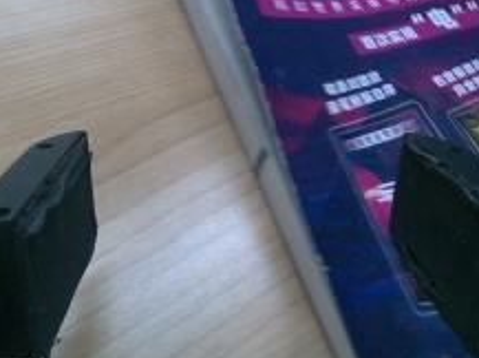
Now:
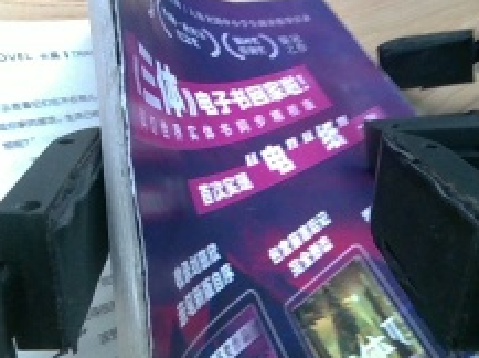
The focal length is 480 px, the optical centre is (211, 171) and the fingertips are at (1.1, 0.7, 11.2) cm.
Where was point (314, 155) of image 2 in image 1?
[478, 19]
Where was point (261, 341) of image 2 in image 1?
[422, 132]
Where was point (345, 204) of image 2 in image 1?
out of view
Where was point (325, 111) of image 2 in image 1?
out of view
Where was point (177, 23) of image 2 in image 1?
out of view
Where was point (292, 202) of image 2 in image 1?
[457, 47]
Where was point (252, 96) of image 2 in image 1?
out of view
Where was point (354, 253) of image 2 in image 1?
out of view
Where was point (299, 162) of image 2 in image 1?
[463, 22]
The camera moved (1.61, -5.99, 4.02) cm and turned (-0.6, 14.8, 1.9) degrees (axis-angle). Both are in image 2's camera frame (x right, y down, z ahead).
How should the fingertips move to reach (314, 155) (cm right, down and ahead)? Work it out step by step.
Match in image 1: (478, 19)
Lens distortion: small
Corrected for the turn = (478, 19) rotated by (0.6, -14.8, -1.9) degrees = (329, 23)
Parallax in y = 23 - 155 = -132 px
Pixels from centre = 23 - 171 = -148 px
Depth = (focal length * move down - pixels from centre * move ahead) / parallax = (480 * (-5.99) - (-148) * 4.02) / (-132) = (-2875.2 - (-594.96)) / (-132) = -2280.24 / (-132) = 17.3 cm
Right of the camera = (x - centre x) * depth / focal length = (314 - 211) * 17.3 / 480 = 3.7 cm
Down from the camera = (y - centre y) * depth / focal length = (155 - 171) * 17.3 / 480 = -0.6 cm
From the fingertips = (right, down, depth) - fingertips = (3.7, -0.6, 17.3) - (1.1, 0.7, 11.2) = (2.6, -1.3, 6.1) cm
Between the fingers? no
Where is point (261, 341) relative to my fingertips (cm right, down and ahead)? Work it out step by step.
Match in image 1: (422, 132)
Lens distortion: small
Corrected for the turn = (422, 132) rotated by (0.6, -14.8, -1.9) degrees = (285, 125)
Parallax in y = 125 - 341 = -216 px
Pixels from centre = 125 - 171 = -46 px
Depth = (focal length * move down - pixels from centre * move ahead) / parallax = (480 * (-5.99) - (-46) * 4.02) / (-216) = (-2875.2 - (-184.92)) / (-216) = -2690.28 / (-216) = 12.5 cm
Right of the camera = (x - centre x) * depth / focal length = (261 - 211) * 12.5 / 480 = 1.3 cm
Down from the camera = (y - centre y) * depth / focal length = (341 - 171) * 12.5 / 480 = 4.4 cm
From the fingertips = (right, down, depth) - fingertips = (1.3, 4.4, 12.5) - (1.1, 0.7, 11.2) = (0.2, 3.7, 1.3) cm
Between the fingers? no
